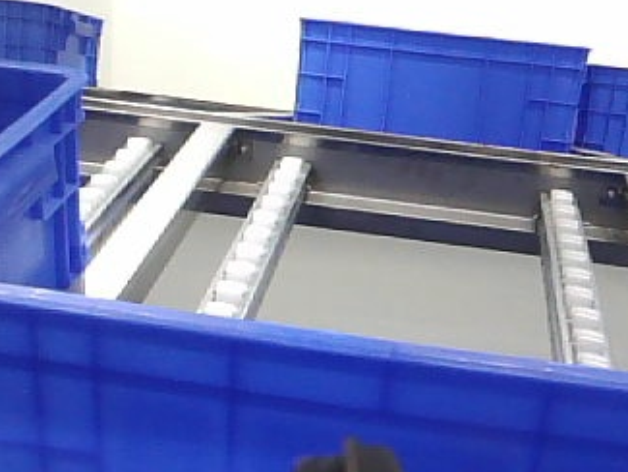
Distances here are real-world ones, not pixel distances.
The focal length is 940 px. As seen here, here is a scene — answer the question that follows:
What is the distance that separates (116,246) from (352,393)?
16.04 inches

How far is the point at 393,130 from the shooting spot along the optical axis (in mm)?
1308

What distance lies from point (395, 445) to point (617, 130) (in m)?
1.25

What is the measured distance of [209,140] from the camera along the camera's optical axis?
3.223 ft

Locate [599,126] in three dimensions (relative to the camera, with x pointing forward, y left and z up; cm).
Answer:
(154.9, -46.9, 17.9)

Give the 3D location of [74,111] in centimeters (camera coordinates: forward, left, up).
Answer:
(68.1, 17.0, 8.8)

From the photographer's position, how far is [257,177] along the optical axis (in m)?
1.03

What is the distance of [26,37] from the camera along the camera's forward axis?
5.756 feet

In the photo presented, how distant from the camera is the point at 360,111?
130.6 centimetres

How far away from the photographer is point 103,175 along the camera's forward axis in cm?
92.6

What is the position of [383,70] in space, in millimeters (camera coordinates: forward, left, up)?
(1293, -95, 224)

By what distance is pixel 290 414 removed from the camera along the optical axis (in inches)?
16.37

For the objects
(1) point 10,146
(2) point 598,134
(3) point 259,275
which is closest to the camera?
(1) point 10,146

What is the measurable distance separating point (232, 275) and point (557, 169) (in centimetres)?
39.8

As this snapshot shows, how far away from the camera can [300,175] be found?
982 mm

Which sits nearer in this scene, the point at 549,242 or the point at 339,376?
the point at 339,376

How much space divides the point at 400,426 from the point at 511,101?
94.6cm

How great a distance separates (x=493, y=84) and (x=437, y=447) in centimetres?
94.2

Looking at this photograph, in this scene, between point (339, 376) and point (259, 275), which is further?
point (259, 275)

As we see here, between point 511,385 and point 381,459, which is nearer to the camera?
point 381,459

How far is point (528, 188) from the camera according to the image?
1.00 metres

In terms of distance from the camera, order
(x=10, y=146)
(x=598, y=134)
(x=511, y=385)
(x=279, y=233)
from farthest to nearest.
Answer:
(x=598, y=134) → (x=279, y=233) → (x=10, y=146) → (x=511, y=385)

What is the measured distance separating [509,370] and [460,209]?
0.63m
